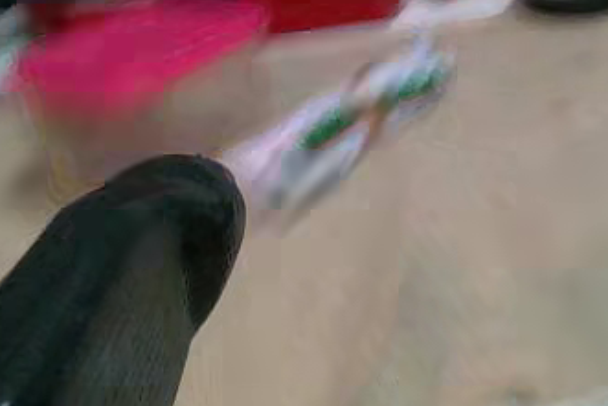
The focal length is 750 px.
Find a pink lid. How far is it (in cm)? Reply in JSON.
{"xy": [111, 74], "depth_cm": 27.7}
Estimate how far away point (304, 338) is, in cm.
23.8
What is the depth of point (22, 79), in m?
0.284
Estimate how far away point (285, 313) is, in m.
0.249
